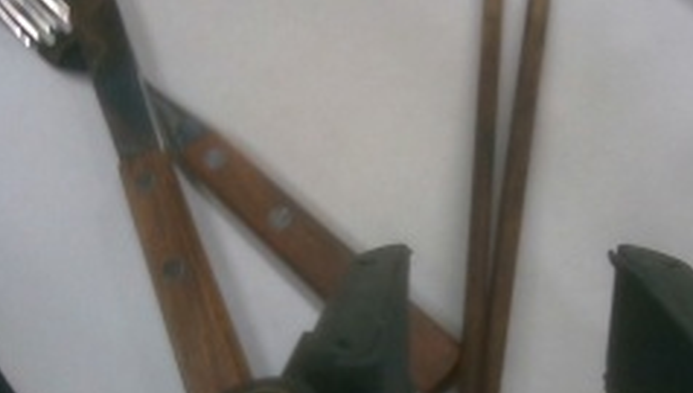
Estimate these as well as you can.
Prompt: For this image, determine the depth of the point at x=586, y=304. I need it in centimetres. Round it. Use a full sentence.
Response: The point at x=586, y=304 lies at roughly 16 centimetres from the camera.

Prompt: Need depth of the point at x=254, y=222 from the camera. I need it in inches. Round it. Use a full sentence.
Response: Along the camera's viewing axis, the point at x=254, y=222 is 7 inches out.

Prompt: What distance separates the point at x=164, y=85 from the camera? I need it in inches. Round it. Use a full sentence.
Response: The point at x=164, y=85 is at a depth of 8 inches.

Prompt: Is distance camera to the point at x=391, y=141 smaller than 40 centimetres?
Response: Yes.

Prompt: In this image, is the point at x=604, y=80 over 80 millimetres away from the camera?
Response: Yes.

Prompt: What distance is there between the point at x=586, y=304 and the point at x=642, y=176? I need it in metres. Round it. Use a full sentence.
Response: The actual distance between the point at x=586, y=304 and the point at x=642, y=176 is close to 0.04 metres.

